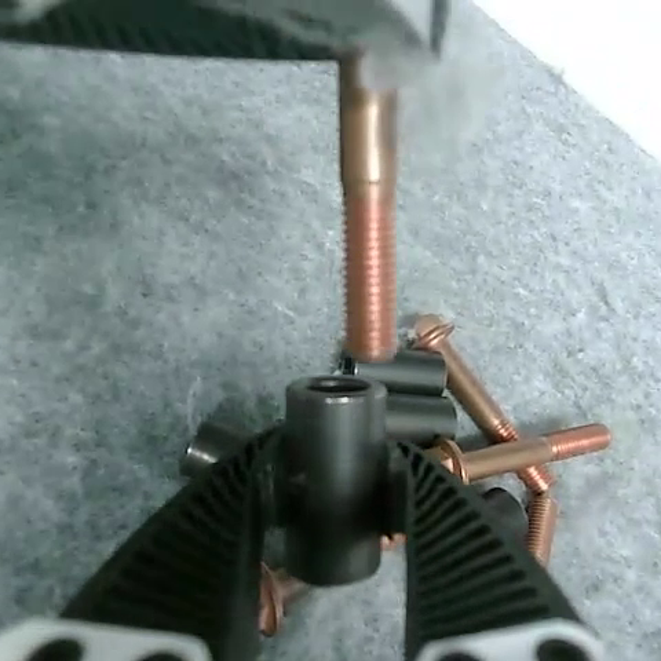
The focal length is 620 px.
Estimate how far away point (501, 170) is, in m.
0.333
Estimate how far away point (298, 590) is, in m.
0.164
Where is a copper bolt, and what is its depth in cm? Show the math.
Location: (369, 134)
Endpoints: (367, 90), (367, 361)
Size in pixels = 361 - 90 = 271 px
Real size: about 5.1 cm
Distance from the camera = focal length * real size / size in pixels = 620 * 5.1 / 271 = 11.7 cm
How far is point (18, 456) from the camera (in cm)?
16.0
